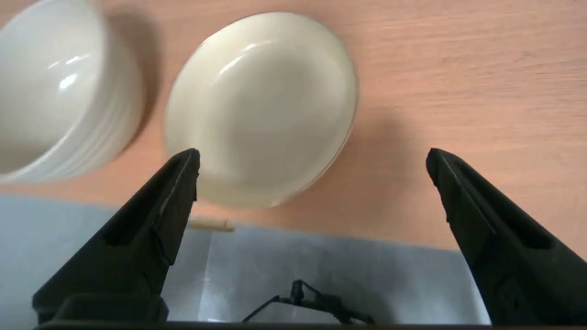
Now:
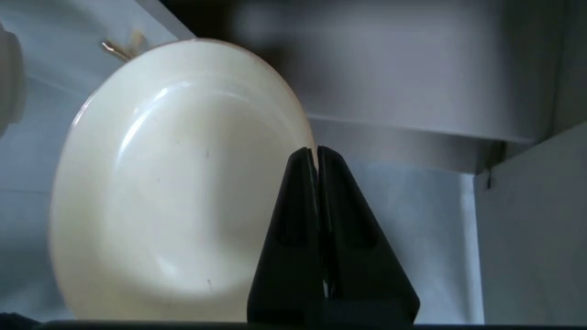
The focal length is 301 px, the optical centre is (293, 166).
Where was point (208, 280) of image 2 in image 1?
out of view
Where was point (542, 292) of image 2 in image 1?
out of view
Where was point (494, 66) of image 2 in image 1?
hidden
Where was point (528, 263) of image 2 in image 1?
out of view
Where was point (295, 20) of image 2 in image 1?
hidden
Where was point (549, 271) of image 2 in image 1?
out of view
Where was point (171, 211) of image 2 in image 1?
out of view
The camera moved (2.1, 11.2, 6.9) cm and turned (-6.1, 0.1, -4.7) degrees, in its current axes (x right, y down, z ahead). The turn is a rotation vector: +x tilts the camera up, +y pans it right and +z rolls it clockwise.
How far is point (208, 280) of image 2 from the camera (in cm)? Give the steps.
Same point in image 1: out of view, so can't triangulate
Estimated depth ≈ 16.6 cm
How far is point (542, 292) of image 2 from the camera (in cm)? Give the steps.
Same point in image 1: out of view, so can't triangulate
Estimated depth ≈ 37.9 cm
